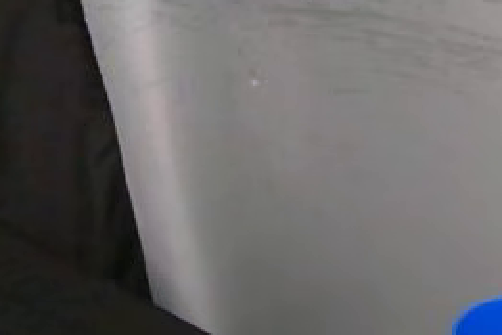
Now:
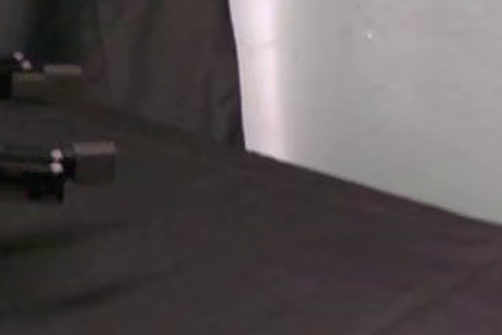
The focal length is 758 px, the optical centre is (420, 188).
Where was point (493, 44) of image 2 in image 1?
[383, 105]
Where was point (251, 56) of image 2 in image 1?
[136, 96]
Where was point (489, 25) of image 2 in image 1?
[377, 84]
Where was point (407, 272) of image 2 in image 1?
out of view
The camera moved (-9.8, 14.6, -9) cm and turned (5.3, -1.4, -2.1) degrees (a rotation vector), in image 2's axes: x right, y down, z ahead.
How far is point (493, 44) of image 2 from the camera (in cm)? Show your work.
Same point in image 1: (383, 105)
Lens distortion: small
Corrected for the turn = (383, 105) rotated by (-5.3, 1.4, 2.1) degrees = (403, 175)
Disparity in y = 175 - 44 = 131 px
Pixels from centre = 175 - 188 = -13 px
Depth = (focal length × move down - pixels from centre × move ahead) / disparity = (758 × 14.6 - (-13) × (-9)) / 131 = (11066.8 - 117) / 131 = 10949.8 / 131 = 83.6 cm
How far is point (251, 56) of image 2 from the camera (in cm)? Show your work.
Same point in image 1: (136, 96)
Lens distortion: small
Corrected for the turn = (136, 96) rotated by (-5.3, 1.4, 2.1) degrees = (161, 157)
Disparity in y = 157 - 56 = 101 px
Pixels from centre = 157 - 188 = -31 px
Depth = (focal length × move down - pixels from centre × move ahead) / disparity = (758 × 14.6 - (-31) × (-9)) / 101 = (11066.8 - 279) / 101 = 10787.8 / 101 = 106.8 cm
